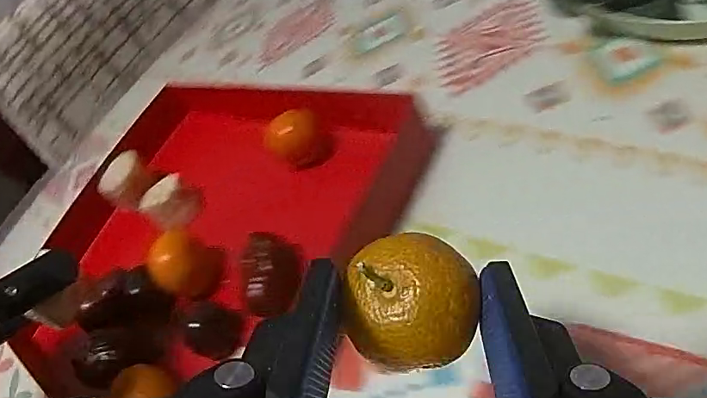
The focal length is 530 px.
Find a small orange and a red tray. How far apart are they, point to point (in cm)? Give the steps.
Small orange: at (294, 135), depth: about 28.9 cm
Red tray: at (290, 202), depth: about 29.1 cm
Difference in the image plane: about 3.7 cm
Depth difference = 29.1 - 28.9 = 0.2 cm
Total distance = sqrt(difference in the image plane^2 + depth difference^2) = sqrt(3.7^2 + 0.2^2) = 3.7 cm
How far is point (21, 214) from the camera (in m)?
0.41
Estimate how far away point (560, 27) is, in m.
0.32
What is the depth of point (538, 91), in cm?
28.8
